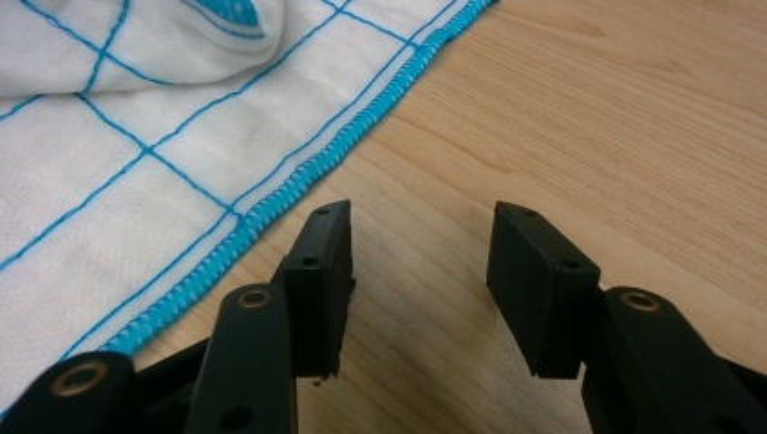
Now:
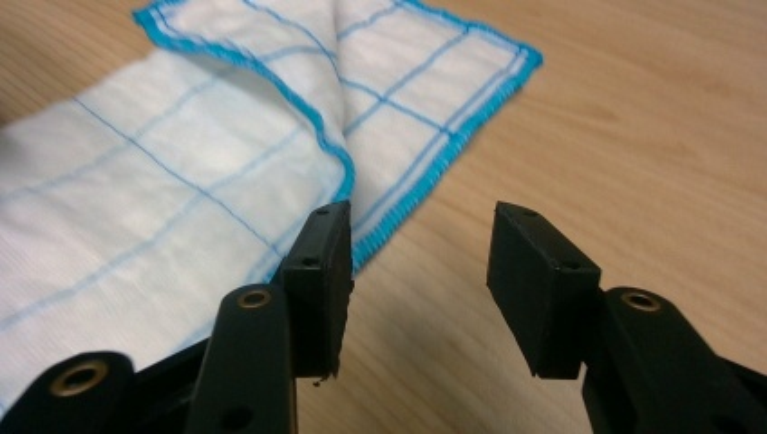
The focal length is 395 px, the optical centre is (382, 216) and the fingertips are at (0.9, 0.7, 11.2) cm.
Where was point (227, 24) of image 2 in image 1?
out of view
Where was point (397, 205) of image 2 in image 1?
[351, 122]
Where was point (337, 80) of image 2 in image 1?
out of view
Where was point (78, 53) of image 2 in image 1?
out of view
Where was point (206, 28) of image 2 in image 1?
out of view
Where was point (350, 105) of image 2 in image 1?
[301, 14]
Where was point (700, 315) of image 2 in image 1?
[689, 238]
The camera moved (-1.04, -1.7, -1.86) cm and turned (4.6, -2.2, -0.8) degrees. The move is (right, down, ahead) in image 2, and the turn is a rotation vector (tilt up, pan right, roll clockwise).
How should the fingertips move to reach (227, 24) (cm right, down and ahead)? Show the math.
In image 1: out of view, so can't triangulate
Estimated depth ≈ 17.8 cm
Right of the camera ≈ -7.1 cm
Down from the camera ≈ -8.8 cm
From the fingertips = (right, down, depth) − fingertips = (-7.1, -8.8, 17.8) − (0.9, 0.7, 11.2) = (-8.0, -9.5, 6.6) cm
Between the fingers? no
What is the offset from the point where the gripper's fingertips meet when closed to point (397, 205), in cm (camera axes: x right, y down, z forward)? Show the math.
In image 1: (351, 122)
Lens distortion: small
Corrected for the turn = (351, 122) rotated by (-4.6, 2.2, 0.8) degrees = (368, 155)
Shift in y = 155 − 205 = -50 px
Pixels from centre = 155 − 216 = -61 px
Depth = (focal length × move down − pixels from centre × move ahead) / shift = (395 × (-1.7) − (-61) × (-1.86)) / (-50) = (-671.5 − 113.46) / (-50) = -784.96 / (-50) = 15.7 cm
Right of the camera = (x − centre x) × depth / focal length = (397 − 382) × 15.7 / 395 = 0.6 cm
Down from the camera = (y − centre y) × depth / focal length = (205 − 216) × 15.7 / 395 = -0.4 cm
From the fingertips = (right, down, depth) − fingertips = (0.6, -0.4, 15.7) − (0.9, 0.7, 11.2) = (-0.3, -1.1, 4.5) cm
Between the fingers? no
